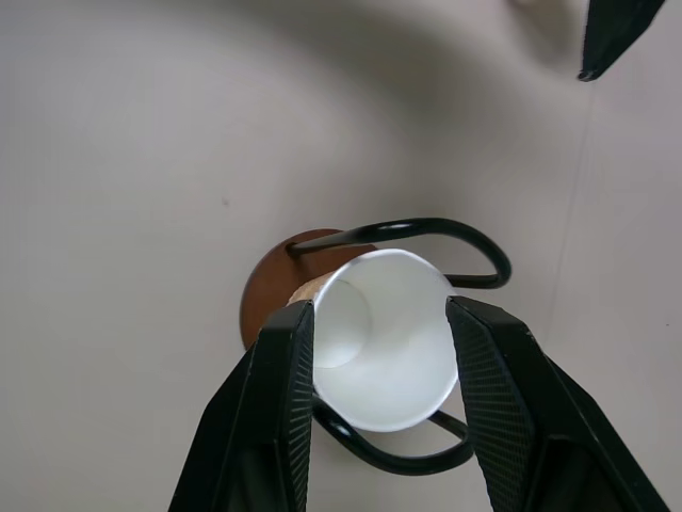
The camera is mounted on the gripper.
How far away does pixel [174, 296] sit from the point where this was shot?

23.0 cm

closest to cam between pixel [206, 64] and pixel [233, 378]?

pixel [233, 378]

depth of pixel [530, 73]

32.4 cm

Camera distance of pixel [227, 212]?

24.2 cm

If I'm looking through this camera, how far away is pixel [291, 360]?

7.2 cm

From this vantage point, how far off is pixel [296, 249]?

23.4 cm

